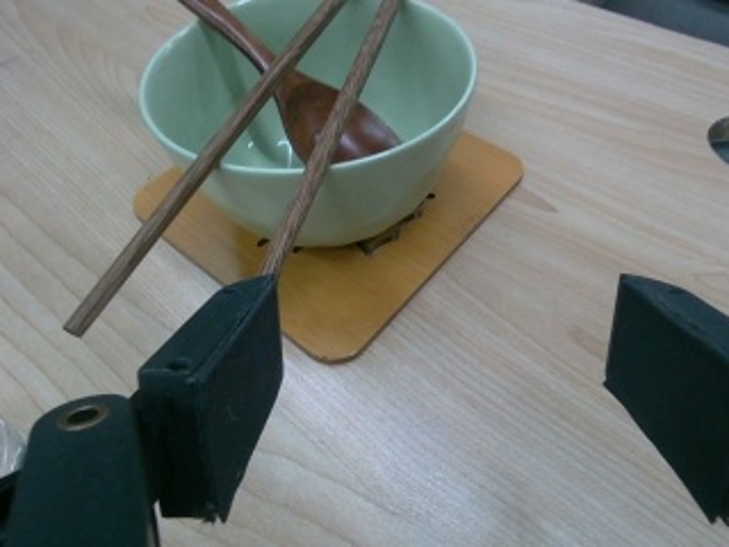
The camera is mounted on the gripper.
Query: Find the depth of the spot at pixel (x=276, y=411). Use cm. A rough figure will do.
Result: 18 centimetres
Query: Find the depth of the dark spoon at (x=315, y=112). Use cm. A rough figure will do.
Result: 21 centimetres
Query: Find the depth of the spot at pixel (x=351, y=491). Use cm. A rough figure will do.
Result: 16 centimetres
